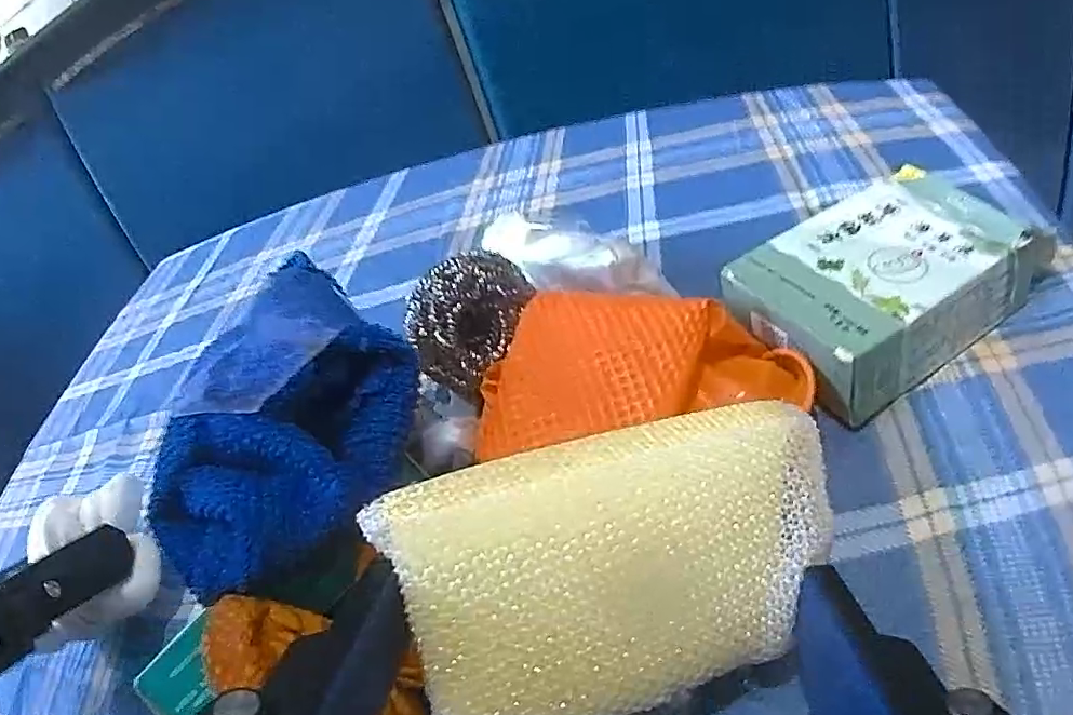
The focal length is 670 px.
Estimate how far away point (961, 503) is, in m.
0.14
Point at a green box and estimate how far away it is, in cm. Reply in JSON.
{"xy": [889, 282], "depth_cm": 16.6}
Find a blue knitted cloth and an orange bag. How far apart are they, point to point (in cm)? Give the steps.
Blue knitted cloth: pixel (289, 423), depth ≈ 13.7 cm
Orange bag: pixel (589, 365), depth ≈ 16.2 cm
Gap in the image plane ≈ 6.8 cm
Depth gap = 16.2 - 13.7 = 2.5 cm
Total distance = √(gap in the image plane² + depth gap²) = √(6.8² + 2.5²) = 7.2 cm
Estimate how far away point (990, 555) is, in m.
0.13
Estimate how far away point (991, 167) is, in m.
0.24
